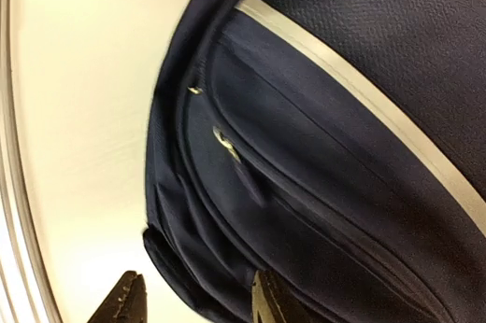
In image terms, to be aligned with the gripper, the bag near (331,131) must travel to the left.
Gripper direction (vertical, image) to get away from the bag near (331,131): down.
